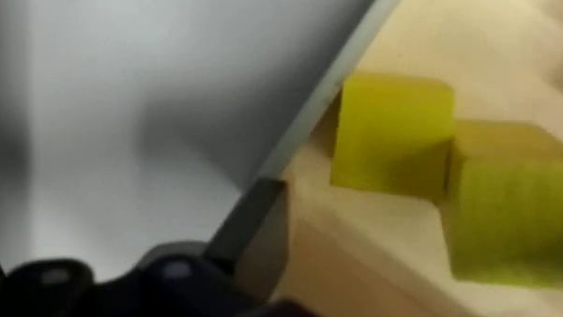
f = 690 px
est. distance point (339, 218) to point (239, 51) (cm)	6
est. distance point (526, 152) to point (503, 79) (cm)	5
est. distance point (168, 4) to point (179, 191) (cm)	6
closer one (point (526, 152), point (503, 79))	point (526, 152)
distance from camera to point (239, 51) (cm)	21
